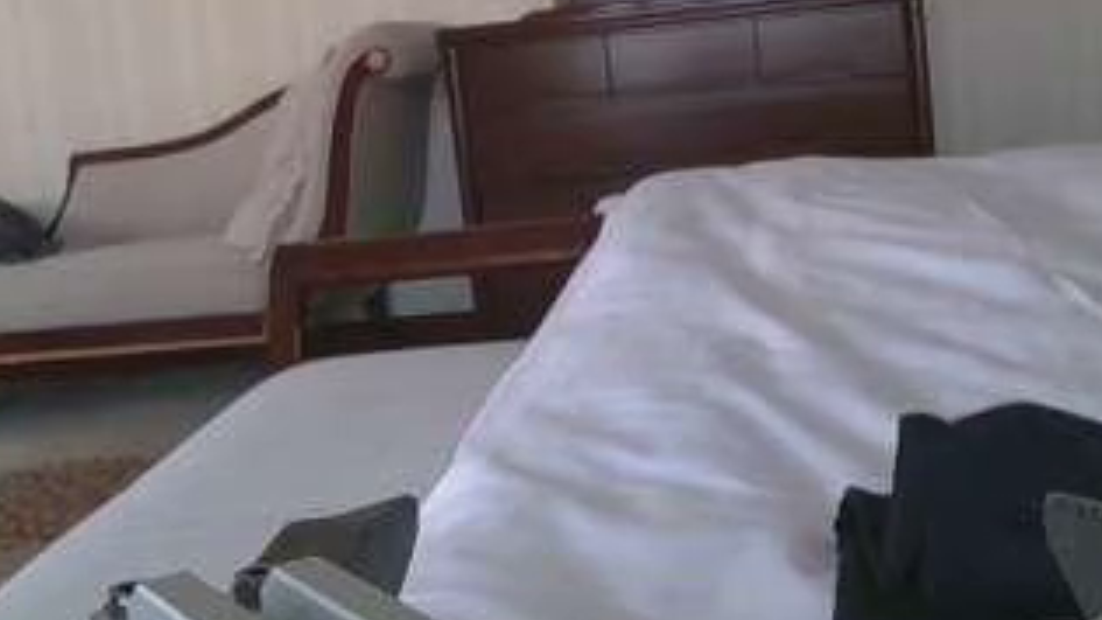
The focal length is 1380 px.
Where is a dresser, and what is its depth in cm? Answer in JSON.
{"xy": [571, 99], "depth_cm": 335.8}
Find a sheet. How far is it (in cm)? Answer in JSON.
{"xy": [641, 488], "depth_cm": 63.9}
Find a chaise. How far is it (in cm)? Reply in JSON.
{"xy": [89, 313], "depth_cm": 323.2}
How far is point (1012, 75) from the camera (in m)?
3.754
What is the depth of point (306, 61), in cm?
386.4
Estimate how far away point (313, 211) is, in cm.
315.8
